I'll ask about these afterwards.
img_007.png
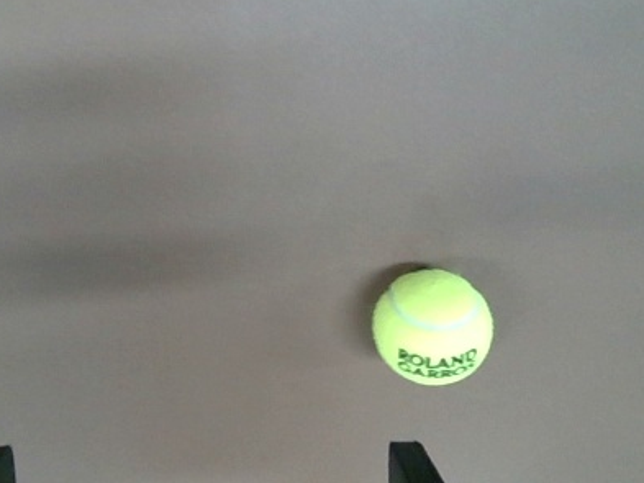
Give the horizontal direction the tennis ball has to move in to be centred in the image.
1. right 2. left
2
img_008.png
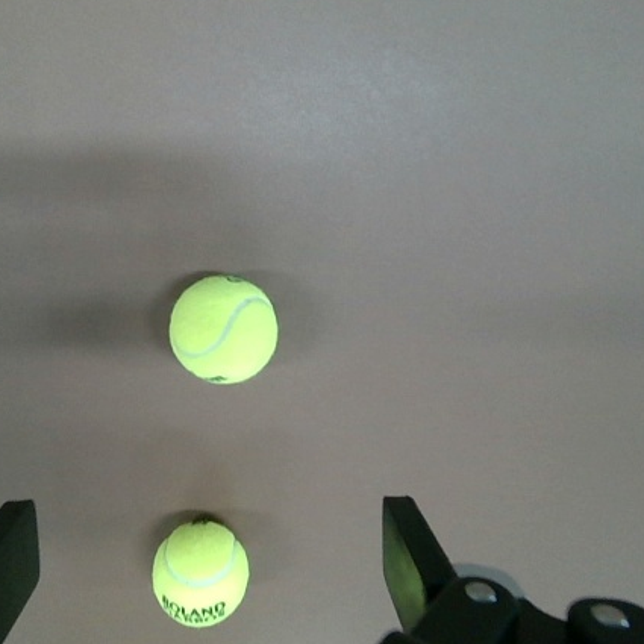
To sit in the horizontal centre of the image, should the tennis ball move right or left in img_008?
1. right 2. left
1
